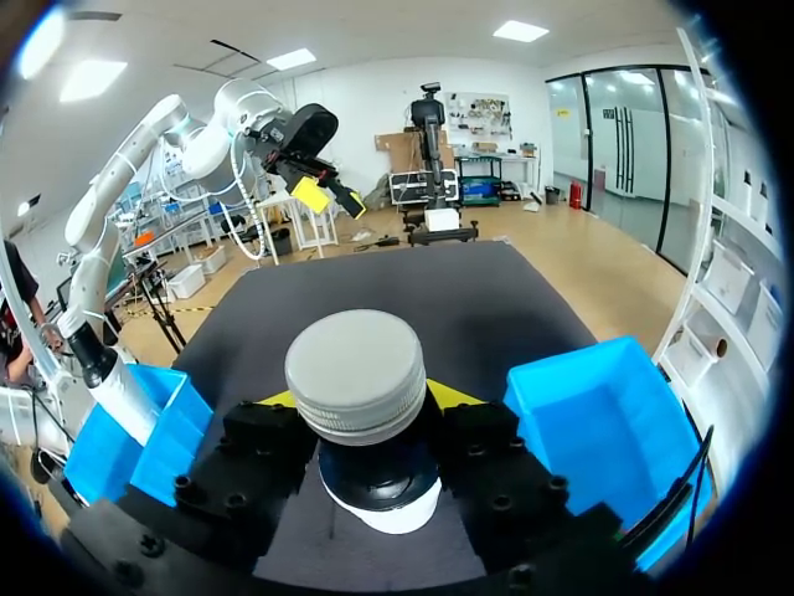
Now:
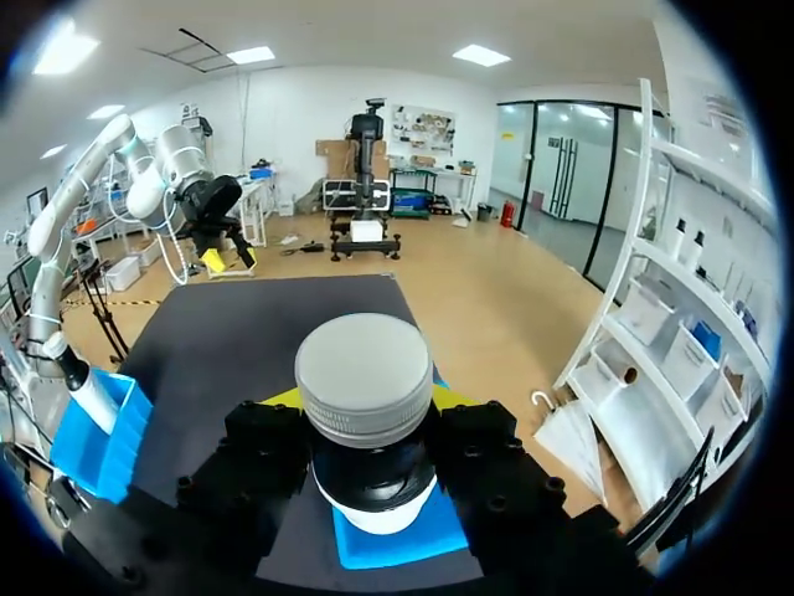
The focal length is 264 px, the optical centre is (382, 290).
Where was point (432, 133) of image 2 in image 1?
[489, 118]
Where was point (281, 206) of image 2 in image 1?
hidden
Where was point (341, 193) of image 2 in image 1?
[409, 185]
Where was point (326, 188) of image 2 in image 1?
[393, 182]
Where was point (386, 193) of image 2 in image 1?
[454, 182]
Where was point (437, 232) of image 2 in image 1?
[509, 218]
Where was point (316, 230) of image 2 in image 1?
[388, 225]
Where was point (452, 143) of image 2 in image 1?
[510, 126]
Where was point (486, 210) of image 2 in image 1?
[554, 192]
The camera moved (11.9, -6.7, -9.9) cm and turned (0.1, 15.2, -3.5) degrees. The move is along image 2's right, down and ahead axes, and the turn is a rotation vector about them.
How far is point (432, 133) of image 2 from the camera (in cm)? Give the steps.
Match in image 1: (489, 118)
Lens distortion: too large to triangulate
Depth by eye ~ 382.6 cm
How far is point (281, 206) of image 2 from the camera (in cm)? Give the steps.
Match in image 1: hidden, so can't triangulate
Depth by eye ~ 371.7 cm
